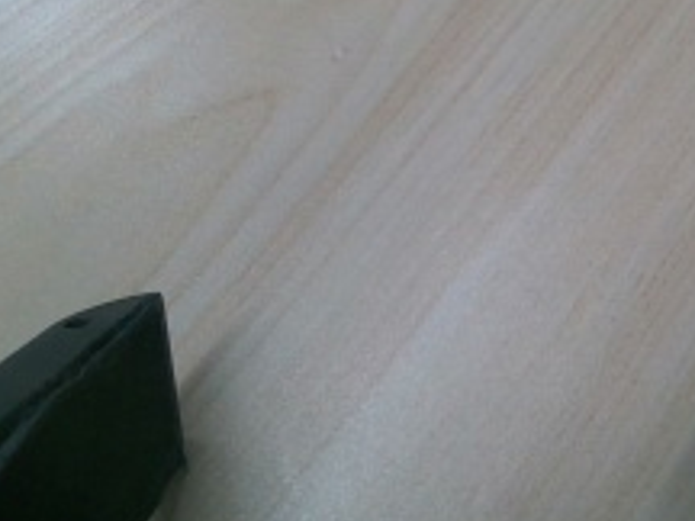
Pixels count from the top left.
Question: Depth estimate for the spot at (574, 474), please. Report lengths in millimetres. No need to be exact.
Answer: It's about 91 millimetres away.

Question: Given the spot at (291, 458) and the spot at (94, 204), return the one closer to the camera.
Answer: The nearer one is the spot at (291, 458).

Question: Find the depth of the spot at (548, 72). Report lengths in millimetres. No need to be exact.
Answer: I'd estimate 124 millimetres.

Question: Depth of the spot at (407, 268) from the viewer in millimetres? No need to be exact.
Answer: Roughly 109 millimetres from the viewpoint.

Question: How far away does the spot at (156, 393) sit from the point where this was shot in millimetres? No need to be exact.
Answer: That's 83 millimetres.

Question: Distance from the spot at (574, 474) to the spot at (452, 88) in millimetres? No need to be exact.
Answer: About 69 millimetres.

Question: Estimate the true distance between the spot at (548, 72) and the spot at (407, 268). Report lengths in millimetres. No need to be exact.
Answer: I'd say 47 millimetres.

